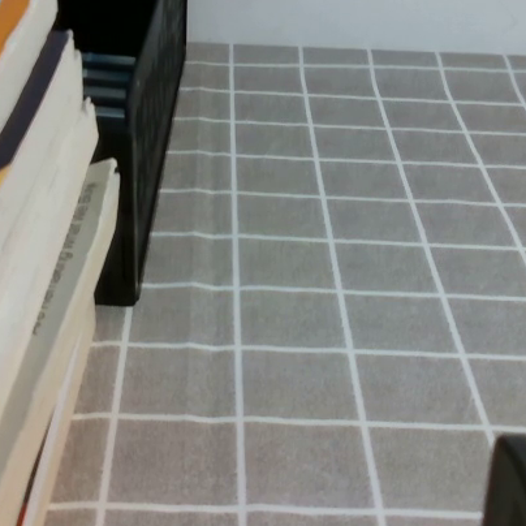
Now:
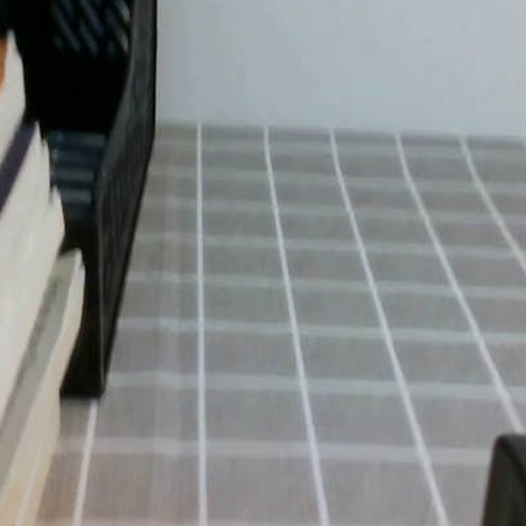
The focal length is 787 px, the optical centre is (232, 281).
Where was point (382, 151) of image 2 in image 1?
[421, 69]
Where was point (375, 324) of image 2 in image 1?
[414, 236]
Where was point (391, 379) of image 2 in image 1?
[430, 288]
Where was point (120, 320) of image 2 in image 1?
[153, 231]
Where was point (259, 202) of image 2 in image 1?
[293, 119]
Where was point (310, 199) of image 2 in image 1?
[347, 115]
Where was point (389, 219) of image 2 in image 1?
[428, 133]
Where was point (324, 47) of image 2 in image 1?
out of view
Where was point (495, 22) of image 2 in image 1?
out of view
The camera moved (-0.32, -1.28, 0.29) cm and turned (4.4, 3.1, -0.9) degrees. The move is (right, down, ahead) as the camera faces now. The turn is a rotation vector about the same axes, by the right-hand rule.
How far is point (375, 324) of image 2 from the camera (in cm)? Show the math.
Same point in image 1: (414, 236)
Lens distortion: small
With the camera's turn undone = (414, 236) rotated by (-4.4, -3.1, 0.9) degrees = (370, 299)
Disparity in y = 299 - 324 = -25 px
Pixels from centre = 299 - 281 = 18 px
Depth = (focal length · move down - pixels from centre · move ahead) / disparity = (787 · (-1.28) - 18 · 0.29) / (-25) = (-1007.36 - 5.22) / (-25) = -1012.58 / (-25) = 40.5 cm
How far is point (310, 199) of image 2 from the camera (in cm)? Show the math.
Same point in image 1: (347, 115)
Lens distortion: small
With the camera's turn undone = (347, 115) rotated by (-4.4, -3.1, 0.9) degrees = (305, 180)
Disparity in y = 180 - 199 = -19 px
Pixels from centre = 180 - 281 = -101 px
Depth = (focal length · move down - pixels from centre · move ahead) / disparity = (787 · (-1.28) - (-101) · 0.29) / (-19) = (-1007.36 - (-29.29)) / (-19) = -978.07 / (-19) = 51.5 cm
